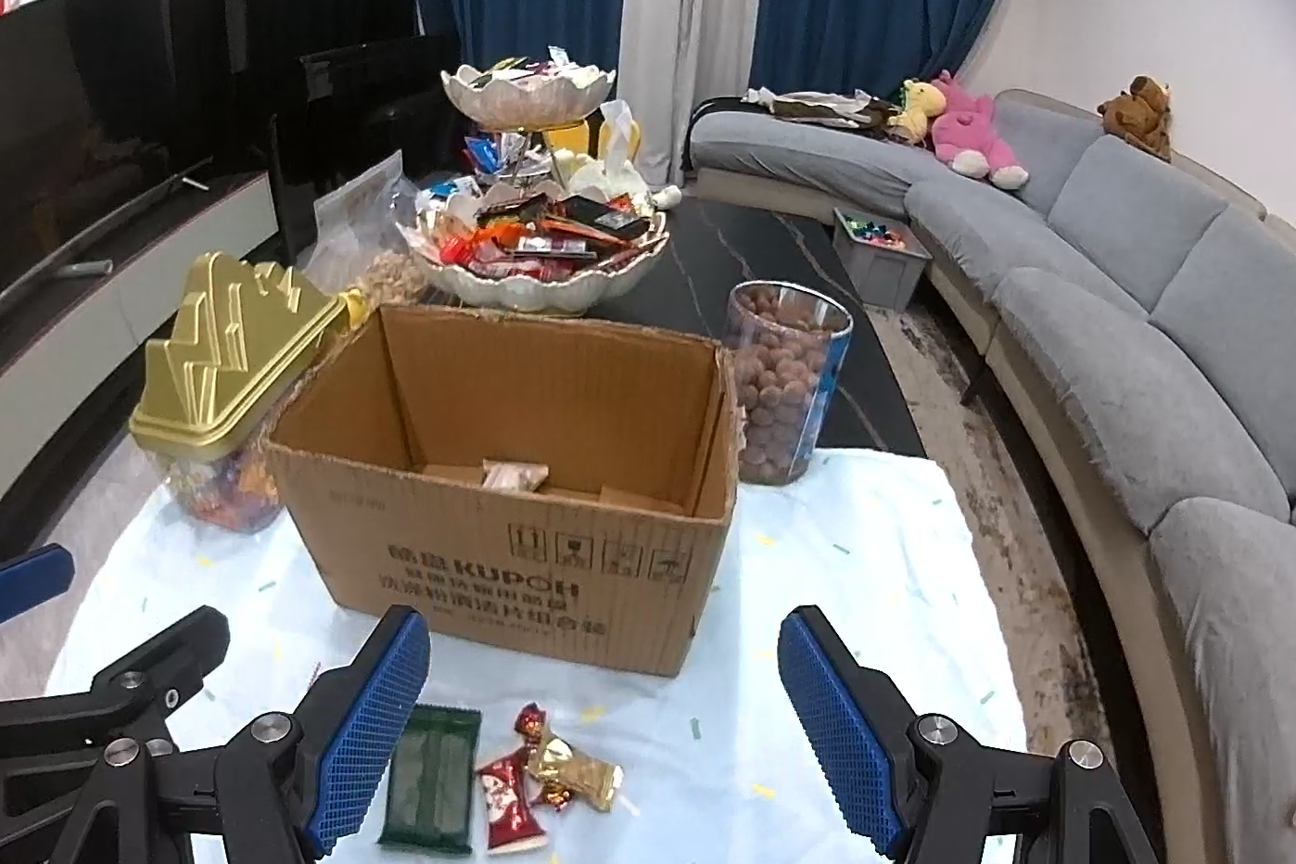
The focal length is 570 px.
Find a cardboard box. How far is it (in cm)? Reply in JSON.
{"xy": [597, 567], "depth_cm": 25.7}
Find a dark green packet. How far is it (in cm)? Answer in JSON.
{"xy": [427, 810], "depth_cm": 25.2}
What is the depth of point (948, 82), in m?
1.796
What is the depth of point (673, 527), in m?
0.230
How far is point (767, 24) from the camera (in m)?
1.905
